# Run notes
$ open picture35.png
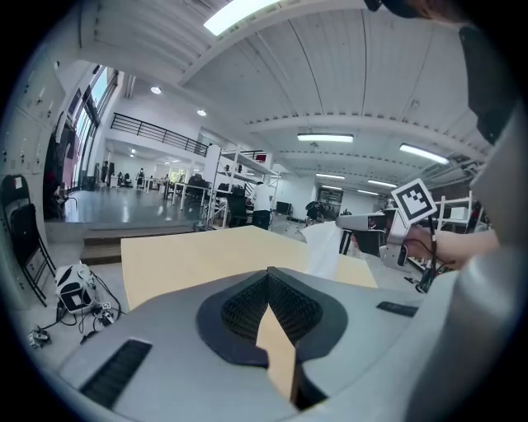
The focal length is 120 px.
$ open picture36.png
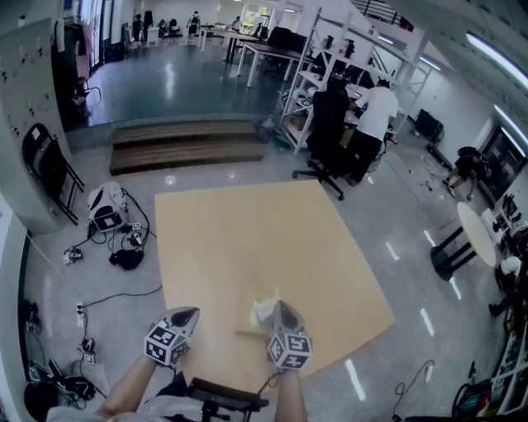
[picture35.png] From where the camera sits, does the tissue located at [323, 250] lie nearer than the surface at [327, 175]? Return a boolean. True
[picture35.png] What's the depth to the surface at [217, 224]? 8.6 feet
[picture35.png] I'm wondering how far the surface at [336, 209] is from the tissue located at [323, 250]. 17.8 feet
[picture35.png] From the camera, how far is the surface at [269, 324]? 0.8 feet
